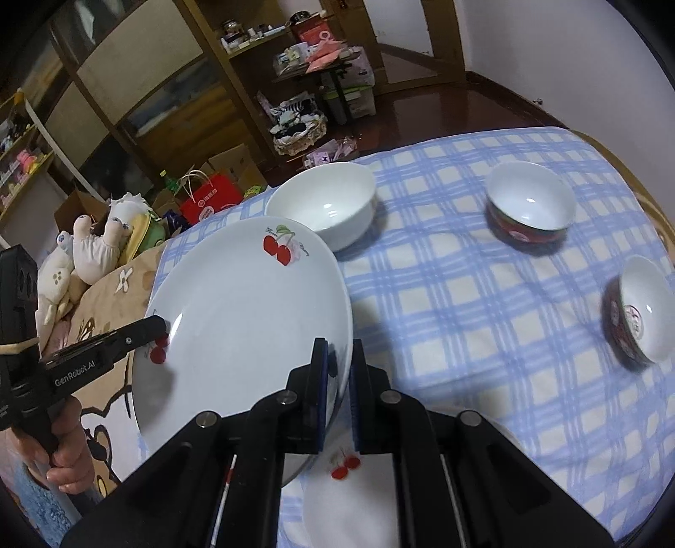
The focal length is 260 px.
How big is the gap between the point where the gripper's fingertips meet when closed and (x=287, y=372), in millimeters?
36

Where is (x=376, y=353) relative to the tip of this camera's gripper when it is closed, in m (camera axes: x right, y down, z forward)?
(0.036, 0.031, 0.104)

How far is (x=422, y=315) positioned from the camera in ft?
0.764

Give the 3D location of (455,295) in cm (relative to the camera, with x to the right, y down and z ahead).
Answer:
(11.6, 1.5, 23.5)

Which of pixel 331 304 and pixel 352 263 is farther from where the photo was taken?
pixel 352 263

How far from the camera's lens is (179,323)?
18.6cm

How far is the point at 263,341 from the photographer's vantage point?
6.21 inches

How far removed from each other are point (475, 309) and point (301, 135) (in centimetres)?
111.8

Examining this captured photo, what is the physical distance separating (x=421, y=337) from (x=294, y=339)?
0.128 meters

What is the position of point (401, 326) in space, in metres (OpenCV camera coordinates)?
(0.060, 0.043, 0.235)

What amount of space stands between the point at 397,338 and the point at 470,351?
0.069m

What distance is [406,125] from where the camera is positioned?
4.075ft

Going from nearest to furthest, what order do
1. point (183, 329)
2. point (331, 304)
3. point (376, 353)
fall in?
point (331, 304) < point (183, 329) < point (376, 353)

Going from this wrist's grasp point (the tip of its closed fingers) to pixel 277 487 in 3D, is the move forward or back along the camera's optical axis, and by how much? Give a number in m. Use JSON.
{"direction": "back", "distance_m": 0.084}

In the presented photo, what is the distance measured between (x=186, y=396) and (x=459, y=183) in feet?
1.241

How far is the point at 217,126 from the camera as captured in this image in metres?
1.080

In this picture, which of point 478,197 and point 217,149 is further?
point 217,149

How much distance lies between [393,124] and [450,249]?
52.76 inches

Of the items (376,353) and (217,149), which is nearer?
(376,353)

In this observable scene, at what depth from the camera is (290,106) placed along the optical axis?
108.1 cm

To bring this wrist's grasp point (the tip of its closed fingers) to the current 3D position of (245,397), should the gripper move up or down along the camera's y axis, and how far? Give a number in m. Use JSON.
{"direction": "down", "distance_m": 0.037}

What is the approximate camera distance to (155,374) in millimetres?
158

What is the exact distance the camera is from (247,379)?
0.489 feet

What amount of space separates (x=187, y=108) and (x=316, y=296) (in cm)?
143.8

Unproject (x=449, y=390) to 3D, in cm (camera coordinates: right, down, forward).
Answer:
(9.7, 9.5, 19.5)

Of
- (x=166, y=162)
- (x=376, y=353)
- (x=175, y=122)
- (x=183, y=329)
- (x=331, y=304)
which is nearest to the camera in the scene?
(x=331, y=304)

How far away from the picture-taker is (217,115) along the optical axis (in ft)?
3.381
